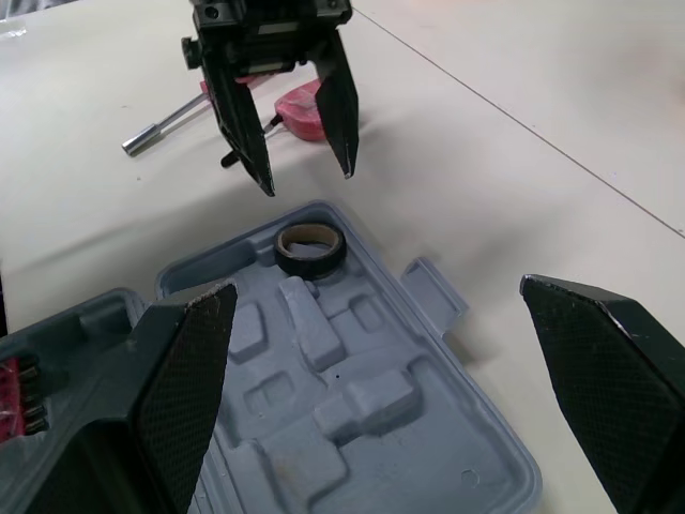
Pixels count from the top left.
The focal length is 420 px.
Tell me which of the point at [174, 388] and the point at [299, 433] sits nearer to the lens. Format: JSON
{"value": "point at [174, 388]"}
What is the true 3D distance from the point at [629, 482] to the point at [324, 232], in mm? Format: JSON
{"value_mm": 214}
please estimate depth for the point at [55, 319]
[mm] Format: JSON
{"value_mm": 229}
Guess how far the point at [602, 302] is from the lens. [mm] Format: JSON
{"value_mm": 73}
